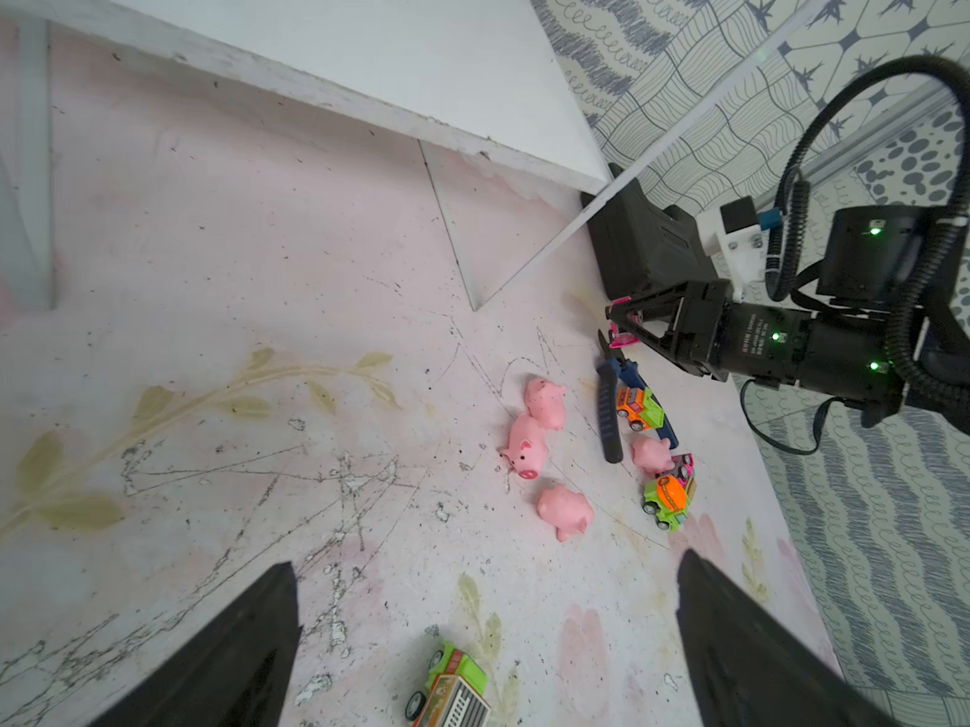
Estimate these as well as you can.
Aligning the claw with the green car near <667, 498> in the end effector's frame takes 174 millimetres right and 211 millimetres down.
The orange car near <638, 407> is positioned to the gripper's right.
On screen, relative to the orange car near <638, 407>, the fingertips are lower.
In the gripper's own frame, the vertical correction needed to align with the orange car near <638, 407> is 159 millimetres down.
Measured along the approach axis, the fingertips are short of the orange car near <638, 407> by 308 millimetres.
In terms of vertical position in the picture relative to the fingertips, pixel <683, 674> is further down.
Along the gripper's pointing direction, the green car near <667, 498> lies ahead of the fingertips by 235 millimetres.
